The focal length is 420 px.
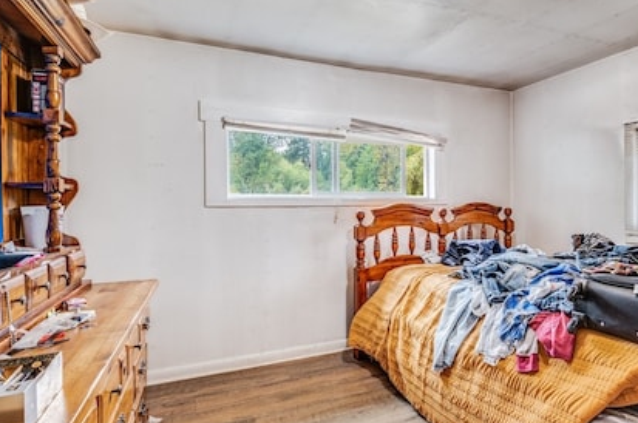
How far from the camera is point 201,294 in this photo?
3174mm

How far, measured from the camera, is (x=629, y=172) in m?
2.81

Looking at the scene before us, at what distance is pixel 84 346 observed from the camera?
129 cm

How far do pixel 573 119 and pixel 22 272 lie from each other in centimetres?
367

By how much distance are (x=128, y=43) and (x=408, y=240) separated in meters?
2.53

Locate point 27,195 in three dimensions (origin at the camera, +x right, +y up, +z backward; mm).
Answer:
(-1290, 79, -2139)

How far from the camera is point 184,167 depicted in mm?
3128

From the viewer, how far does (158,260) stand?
3090mm

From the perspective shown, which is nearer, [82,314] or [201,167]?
[82,314]

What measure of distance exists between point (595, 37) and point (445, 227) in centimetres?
185

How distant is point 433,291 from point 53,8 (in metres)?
2.26

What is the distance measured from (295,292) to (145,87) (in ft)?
5.91

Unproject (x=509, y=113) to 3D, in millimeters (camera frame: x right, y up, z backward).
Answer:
(1927, 993, -3976)

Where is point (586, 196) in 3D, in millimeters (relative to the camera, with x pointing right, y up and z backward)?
(2205, 121, -3167)

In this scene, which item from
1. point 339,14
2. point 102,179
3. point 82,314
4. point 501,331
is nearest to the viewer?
point 82,314

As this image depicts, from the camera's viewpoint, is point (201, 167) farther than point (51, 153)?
Yes

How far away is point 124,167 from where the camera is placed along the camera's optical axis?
3.02 metres

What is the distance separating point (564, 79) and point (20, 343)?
387 centimetres

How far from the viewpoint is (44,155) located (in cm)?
225

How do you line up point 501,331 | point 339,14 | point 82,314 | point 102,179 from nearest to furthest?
point 82,314, point 501,331, point 339,14, point 102,179

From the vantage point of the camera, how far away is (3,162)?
1890mm

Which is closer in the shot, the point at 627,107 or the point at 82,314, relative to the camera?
the point at 82,314

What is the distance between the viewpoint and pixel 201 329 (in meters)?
3.18
